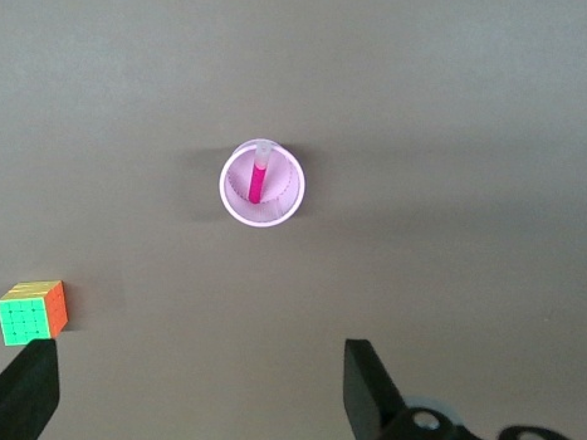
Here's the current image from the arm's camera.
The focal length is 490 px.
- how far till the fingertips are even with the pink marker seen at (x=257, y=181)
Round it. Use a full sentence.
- Along the tool axis, the pink marker seen at (x=257, y=181) sits beyond the tool tip by 41 cm.
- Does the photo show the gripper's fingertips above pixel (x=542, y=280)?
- No.
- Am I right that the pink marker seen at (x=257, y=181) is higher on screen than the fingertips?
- Yes.
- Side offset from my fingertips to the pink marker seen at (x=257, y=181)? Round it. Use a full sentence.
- The off-center distance of the pink marker seen at (x=257, y=181) from the gripper centerline is 4 cm right.
